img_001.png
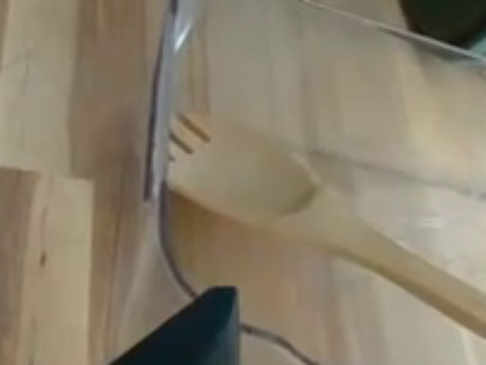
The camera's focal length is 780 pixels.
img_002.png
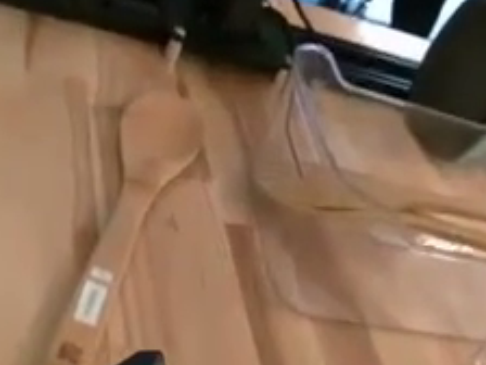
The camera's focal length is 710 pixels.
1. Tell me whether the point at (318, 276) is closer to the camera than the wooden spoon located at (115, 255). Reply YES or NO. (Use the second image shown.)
NO
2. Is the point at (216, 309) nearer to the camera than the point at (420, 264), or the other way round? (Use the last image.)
the point at (216, 309)
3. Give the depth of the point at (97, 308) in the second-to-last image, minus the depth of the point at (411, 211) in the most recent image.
-180 millimeters
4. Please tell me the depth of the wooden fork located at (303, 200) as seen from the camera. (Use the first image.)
337 millimeters
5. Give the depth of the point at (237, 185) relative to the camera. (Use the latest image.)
532 millimeters
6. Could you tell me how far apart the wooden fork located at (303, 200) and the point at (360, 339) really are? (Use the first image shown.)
71 millimeters
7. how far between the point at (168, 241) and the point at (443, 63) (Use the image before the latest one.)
238 millimeters
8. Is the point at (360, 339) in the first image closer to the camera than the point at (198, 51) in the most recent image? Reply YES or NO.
YES
